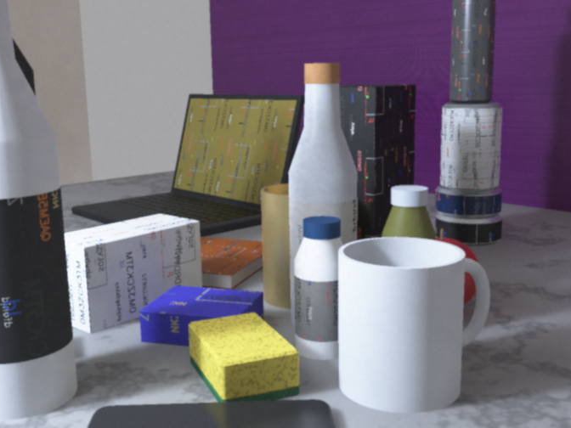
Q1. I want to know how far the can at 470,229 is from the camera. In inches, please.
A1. 34.9 inches

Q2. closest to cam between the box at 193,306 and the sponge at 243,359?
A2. The sponge

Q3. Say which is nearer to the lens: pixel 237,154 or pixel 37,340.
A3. Pixel 37,340

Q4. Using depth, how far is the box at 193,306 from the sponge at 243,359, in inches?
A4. 5.3 inches

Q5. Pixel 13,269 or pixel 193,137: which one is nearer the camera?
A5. Pixel 13,269

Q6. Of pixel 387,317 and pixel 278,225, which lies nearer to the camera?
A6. Pixel 387,317

